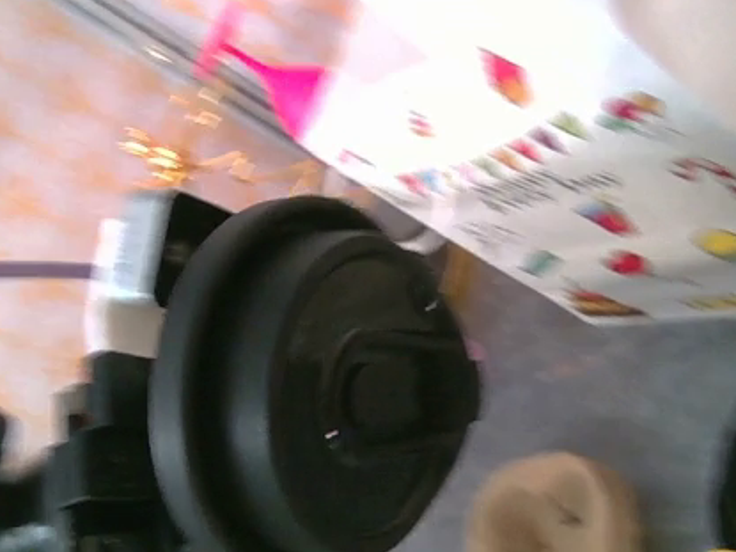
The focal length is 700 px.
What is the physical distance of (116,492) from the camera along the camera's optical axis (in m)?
0.191

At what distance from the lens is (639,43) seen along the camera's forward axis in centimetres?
25.6

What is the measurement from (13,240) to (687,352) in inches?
26.69

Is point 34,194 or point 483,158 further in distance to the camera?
point 34,194

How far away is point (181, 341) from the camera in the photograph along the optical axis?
0.410 ft

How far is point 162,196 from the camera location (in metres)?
0.233

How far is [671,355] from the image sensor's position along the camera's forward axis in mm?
466

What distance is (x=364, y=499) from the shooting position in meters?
0.143

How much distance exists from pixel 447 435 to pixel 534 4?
17.3 centimetres

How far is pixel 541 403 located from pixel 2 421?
40.1 centimetres

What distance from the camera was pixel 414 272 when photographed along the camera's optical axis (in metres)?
0.166

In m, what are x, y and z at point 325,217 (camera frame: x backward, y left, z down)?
(-0.157, 0.010, -0.013)

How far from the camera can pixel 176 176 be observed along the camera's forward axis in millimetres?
628

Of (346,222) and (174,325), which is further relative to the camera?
(346,222)

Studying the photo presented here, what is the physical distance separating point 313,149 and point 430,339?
273mm

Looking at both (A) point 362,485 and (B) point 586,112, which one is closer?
(A) point 362,485

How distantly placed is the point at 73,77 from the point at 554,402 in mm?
661

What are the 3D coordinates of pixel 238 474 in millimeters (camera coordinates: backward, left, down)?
(-126, 24, 37)

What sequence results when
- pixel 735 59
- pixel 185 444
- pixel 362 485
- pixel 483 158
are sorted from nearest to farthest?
pixel 185 444 → pixel 362 485 → pixel 735 59 → pixel 483 158

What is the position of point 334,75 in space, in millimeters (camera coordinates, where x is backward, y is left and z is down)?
(-423, 21, -120)

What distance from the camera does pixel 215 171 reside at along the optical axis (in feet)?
2.955

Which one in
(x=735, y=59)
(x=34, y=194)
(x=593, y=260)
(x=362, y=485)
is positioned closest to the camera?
(x=362, y=485)

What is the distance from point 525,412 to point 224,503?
17.80 inches
